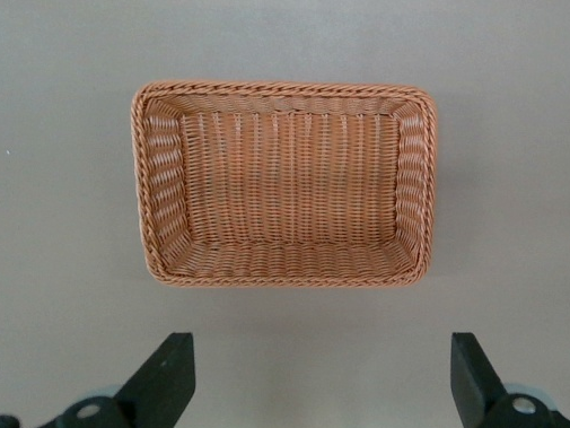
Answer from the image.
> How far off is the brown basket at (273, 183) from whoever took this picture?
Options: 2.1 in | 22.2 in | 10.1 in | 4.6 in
22.2 in
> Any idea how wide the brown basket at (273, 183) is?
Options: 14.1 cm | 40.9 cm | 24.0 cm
24.0 cm
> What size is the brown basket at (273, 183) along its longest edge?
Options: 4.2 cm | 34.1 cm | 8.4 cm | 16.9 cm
34.1 cm
